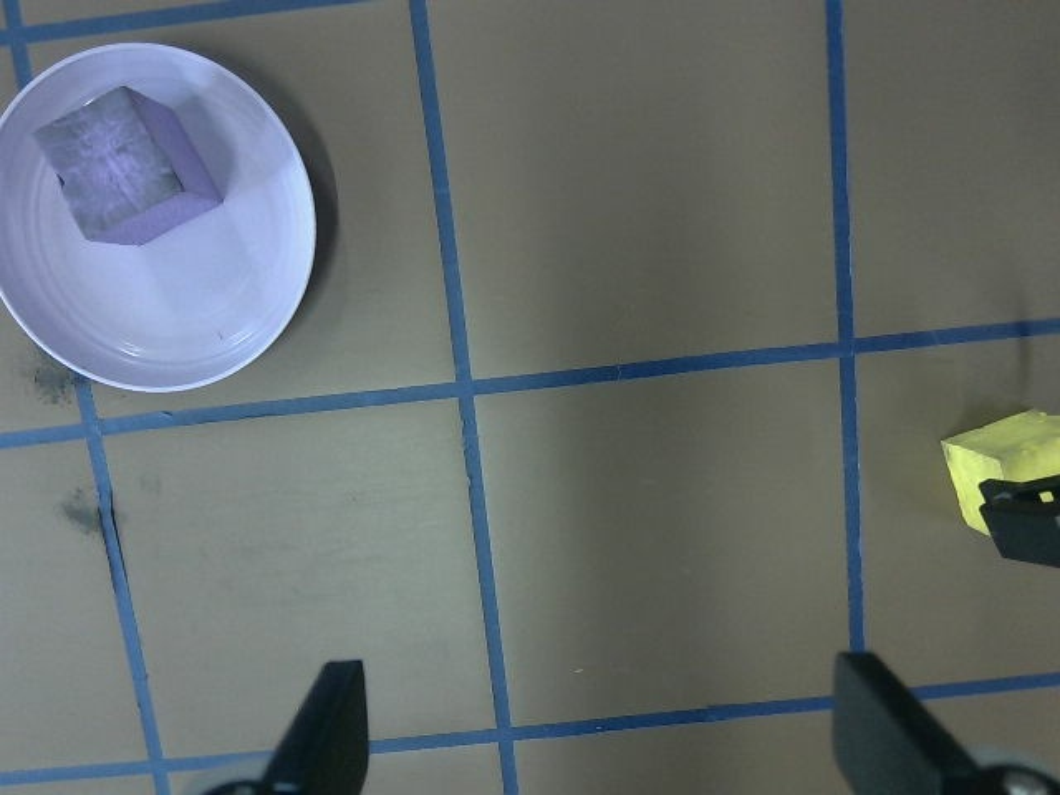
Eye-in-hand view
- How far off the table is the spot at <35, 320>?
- approximately 2.1cm
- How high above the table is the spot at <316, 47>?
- approximately 0.0cm
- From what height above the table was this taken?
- approximately 48.2cm
